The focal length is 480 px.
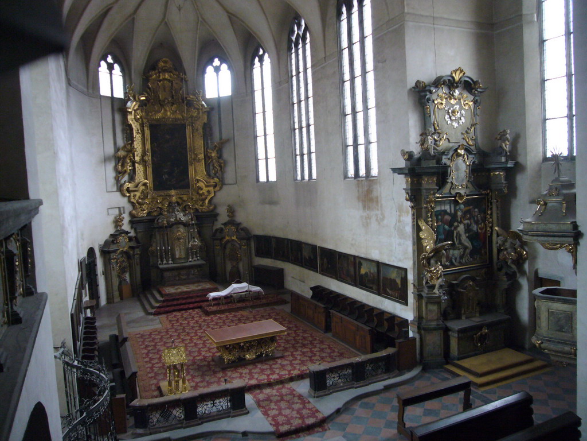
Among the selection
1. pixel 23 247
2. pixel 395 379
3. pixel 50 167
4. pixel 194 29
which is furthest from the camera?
pixel 194 29

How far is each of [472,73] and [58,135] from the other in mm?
10048

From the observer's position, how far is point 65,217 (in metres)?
10.1

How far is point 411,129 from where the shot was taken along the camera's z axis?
11.7 metres

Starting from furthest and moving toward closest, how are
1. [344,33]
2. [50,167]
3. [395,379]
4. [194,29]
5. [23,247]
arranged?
[194,29] > [344,33] > [395,379] > [50,167] > [23,247]

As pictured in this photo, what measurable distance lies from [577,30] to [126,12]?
1640cm

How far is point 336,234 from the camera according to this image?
1510 centimetres

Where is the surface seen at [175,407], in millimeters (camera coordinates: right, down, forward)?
(-2245, 3539, 9172)

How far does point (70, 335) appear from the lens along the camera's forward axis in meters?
9.06

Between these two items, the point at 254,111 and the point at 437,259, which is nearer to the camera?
the point at 437,259

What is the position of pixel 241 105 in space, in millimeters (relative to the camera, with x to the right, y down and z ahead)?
(-2215, -4853, 20422)

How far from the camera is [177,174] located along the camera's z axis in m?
20.6

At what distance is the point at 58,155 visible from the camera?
9.70 m

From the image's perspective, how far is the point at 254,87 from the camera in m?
20.0

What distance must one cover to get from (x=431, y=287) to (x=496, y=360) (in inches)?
89.3

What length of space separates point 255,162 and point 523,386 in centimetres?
1310

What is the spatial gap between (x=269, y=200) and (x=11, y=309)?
642 inches

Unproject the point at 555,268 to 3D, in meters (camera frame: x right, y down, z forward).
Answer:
(6.37, 1.16, 11.74)

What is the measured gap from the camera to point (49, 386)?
392 centimetres

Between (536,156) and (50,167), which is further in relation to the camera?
(536,156)

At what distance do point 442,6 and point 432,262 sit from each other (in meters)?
6.35

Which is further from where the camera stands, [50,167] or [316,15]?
[316,15]

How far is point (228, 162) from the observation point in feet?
68.7
